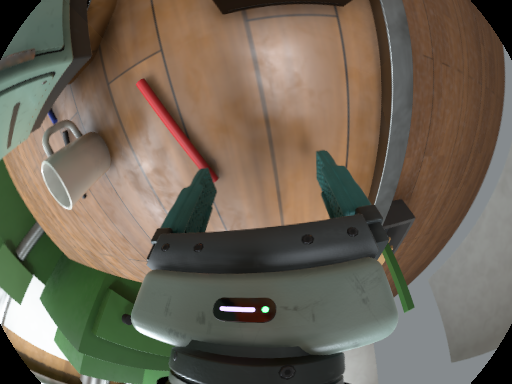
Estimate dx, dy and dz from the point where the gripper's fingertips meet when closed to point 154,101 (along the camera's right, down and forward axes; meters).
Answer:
(-0.113, -0.078, -0.009)

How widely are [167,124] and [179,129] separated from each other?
15 mm

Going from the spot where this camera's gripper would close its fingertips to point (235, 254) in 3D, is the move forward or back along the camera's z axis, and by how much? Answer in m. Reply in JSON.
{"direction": "back", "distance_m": 0.092}

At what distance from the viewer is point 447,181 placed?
1.063 meters

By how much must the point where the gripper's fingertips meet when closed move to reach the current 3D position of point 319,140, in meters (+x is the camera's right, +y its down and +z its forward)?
(0.064, -0.039, 0.025)

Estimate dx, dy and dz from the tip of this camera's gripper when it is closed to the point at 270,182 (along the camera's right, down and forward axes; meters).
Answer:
(0.012, 0.006, 0.061)

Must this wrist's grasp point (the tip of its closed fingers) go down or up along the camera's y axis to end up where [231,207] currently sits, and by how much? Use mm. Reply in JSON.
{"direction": "down", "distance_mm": 39}

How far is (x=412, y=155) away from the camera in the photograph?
3.182 ft

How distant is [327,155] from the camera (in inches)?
4.95

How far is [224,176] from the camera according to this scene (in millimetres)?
211

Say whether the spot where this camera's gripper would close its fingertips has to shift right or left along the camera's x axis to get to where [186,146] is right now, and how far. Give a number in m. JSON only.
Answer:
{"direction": "left", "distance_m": 0.082}

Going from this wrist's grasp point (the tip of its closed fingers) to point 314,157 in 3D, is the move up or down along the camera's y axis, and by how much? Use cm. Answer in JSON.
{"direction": "up", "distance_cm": 2.2}

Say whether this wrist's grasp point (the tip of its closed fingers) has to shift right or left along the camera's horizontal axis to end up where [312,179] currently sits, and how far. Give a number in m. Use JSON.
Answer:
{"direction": "right", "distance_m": 0.064}

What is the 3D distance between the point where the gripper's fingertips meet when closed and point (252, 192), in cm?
7.5

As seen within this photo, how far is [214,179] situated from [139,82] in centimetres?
14.5

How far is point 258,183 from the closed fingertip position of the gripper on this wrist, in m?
0.063

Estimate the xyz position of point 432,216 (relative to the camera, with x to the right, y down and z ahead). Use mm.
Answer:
(2259, 314, 1378)

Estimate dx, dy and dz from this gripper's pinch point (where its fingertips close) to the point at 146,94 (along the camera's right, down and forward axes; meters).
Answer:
(-0.122, -0.085, -0.015)

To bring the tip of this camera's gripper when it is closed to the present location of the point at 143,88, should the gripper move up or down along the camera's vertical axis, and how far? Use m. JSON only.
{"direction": "up", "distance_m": 0.091}
